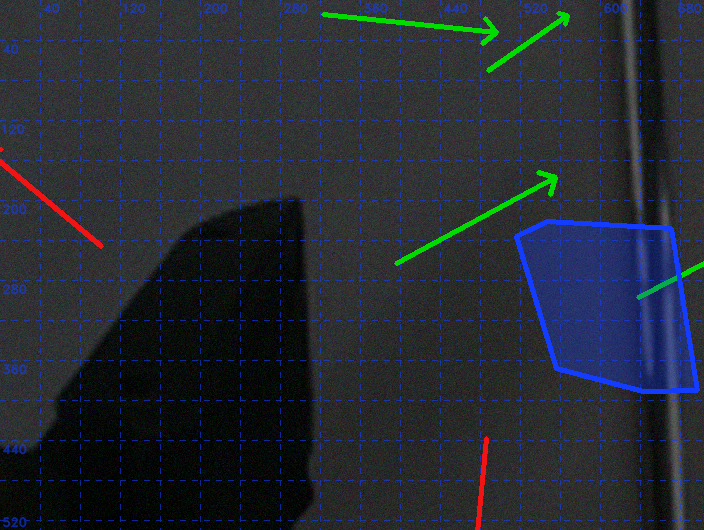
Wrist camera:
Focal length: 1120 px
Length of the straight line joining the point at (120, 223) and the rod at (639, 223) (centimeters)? 7 cm.
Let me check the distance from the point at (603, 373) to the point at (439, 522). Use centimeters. 3 cm.
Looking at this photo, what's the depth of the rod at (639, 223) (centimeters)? 15 cm.
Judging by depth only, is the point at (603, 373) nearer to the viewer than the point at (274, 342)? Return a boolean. False
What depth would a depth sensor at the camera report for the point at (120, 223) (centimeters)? 15 cm.
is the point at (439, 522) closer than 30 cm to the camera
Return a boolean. True
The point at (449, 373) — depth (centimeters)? 14 cm.
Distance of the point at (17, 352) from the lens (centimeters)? 15 cm.
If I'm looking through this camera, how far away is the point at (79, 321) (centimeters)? 15 cm.
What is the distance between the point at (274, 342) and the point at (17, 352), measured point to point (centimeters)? 7 cm.
